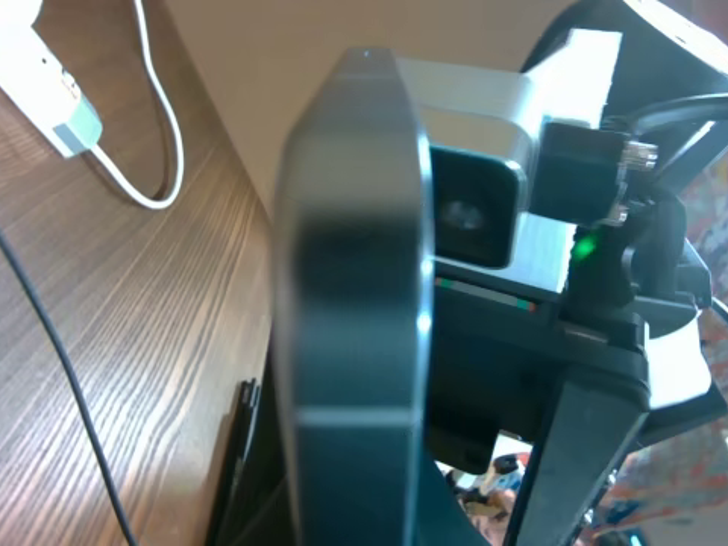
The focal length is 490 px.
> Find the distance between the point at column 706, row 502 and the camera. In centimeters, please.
298.4cm, roughly.
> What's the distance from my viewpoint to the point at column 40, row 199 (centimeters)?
It's 38.6cm away.
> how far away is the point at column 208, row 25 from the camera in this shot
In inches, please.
About 29.4in from the camera.
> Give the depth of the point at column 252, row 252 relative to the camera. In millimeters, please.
Close to 792mm.
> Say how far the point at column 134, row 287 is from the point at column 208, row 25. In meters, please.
The distance is about 0.477m.
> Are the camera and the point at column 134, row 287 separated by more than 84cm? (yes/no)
no
